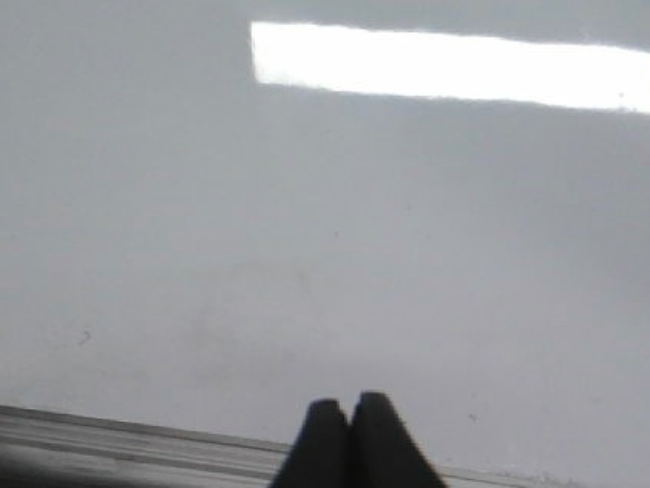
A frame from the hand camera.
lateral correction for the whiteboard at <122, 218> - left
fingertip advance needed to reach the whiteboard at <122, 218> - 15 cm
